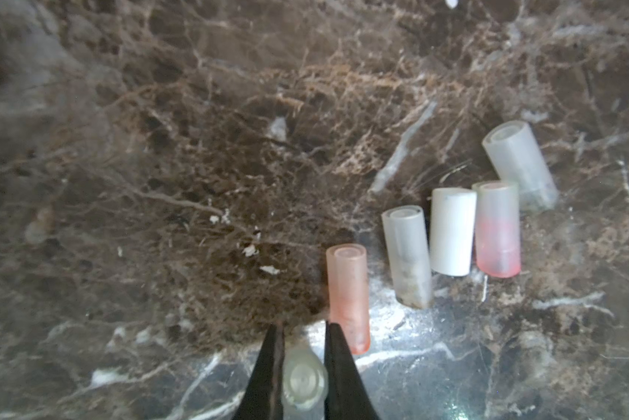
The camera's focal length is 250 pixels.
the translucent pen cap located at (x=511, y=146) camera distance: 9.8cm.
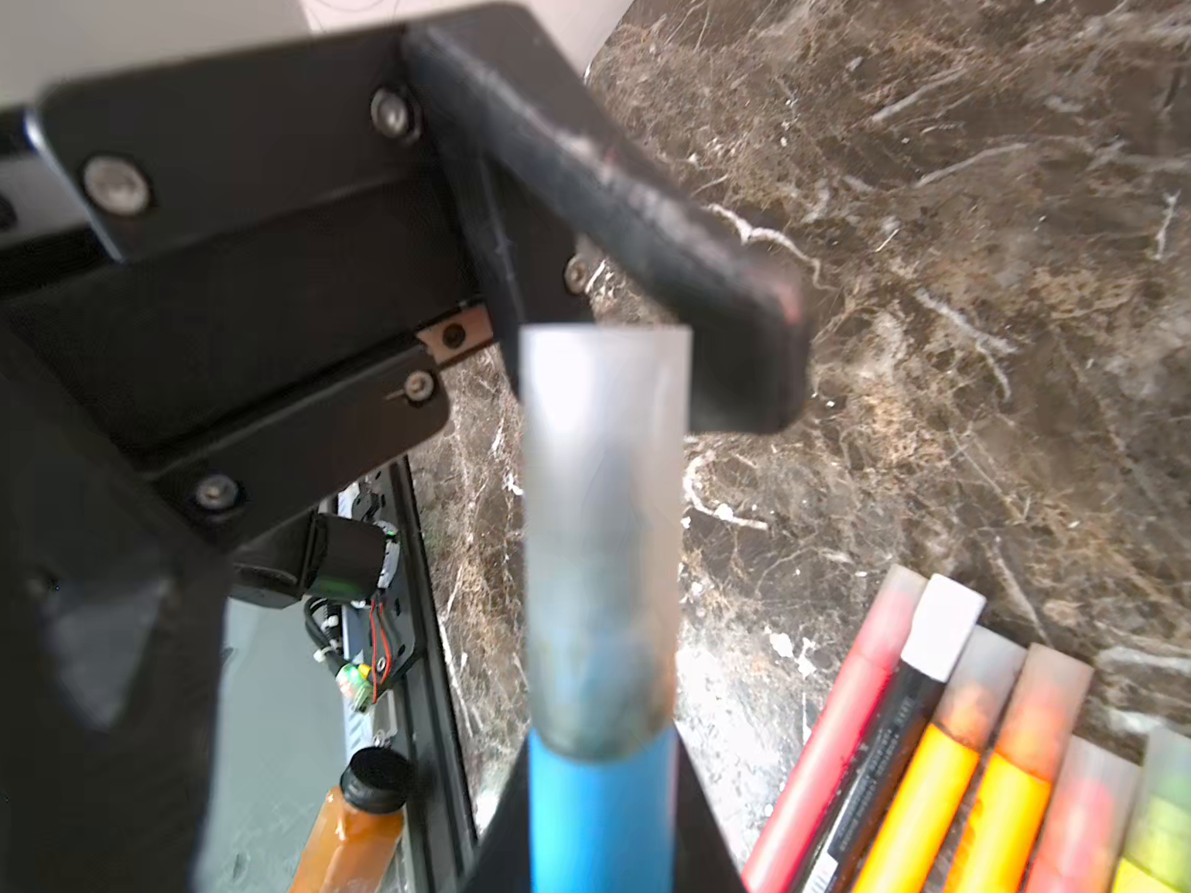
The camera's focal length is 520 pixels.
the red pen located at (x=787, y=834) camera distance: 19.5cm.
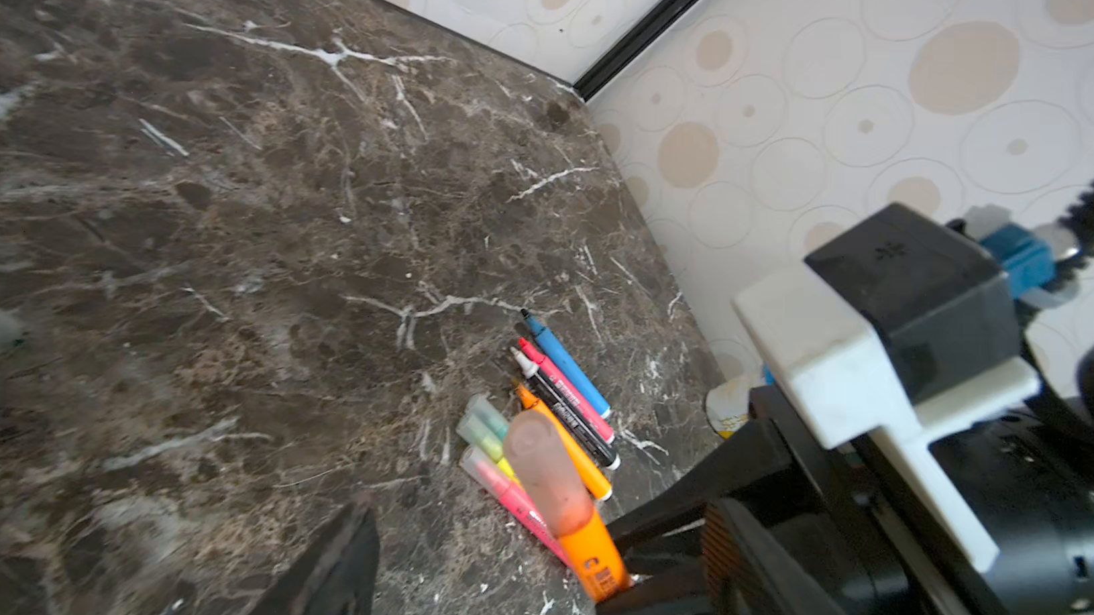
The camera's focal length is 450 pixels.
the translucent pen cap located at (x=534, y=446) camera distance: 12.4cm.
